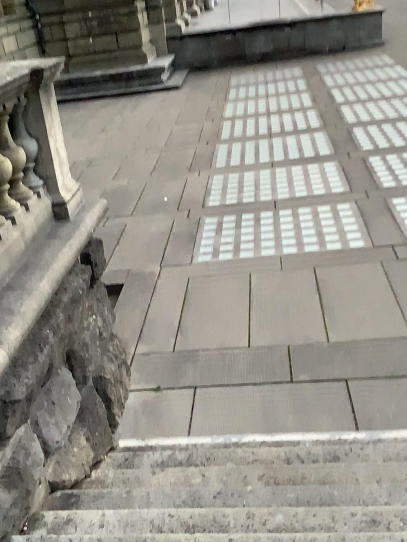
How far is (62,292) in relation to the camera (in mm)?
4079

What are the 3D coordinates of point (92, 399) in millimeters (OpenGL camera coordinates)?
(-802, -933, -4665)

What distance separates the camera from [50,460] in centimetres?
392

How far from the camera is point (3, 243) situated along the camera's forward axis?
12.7 feet

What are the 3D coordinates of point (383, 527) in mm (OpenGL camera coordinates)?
(845, -1208, -3069)

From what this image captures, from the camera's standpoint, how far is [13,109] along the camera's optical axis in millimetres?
4330

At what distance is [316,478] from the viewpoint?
151 inches

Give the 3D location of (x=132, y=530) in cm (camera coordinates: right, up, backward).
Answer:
(-35, -130, -321)

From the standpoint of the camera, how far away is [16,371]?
344 cm

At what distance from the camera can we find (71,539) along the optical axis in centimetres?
312

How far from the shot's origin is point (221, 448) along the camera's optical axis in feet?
15.3

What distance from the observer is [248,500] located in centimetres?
355

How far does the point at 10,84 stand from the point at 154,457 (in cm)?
263
